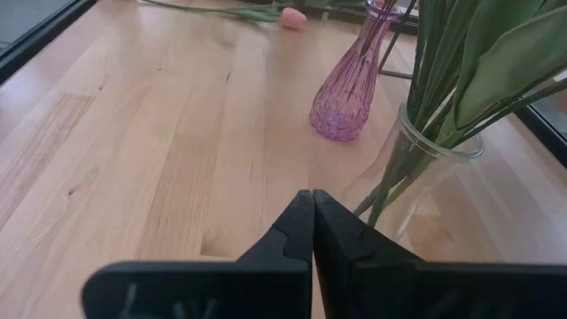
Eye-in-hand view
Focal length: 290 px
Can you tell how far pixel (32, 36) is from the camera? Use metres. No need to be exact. 0.36 m
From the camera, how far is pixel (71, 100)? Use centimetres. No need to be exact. 30 cm
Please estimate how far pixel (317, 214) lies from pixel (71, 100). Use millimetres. 329 mm
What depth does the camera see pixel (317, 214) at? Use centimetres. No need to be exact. 9 cm
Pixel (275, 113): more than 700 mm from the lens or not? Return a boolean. false
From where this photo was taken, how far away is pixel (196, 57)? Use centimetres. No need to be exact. 40 cm
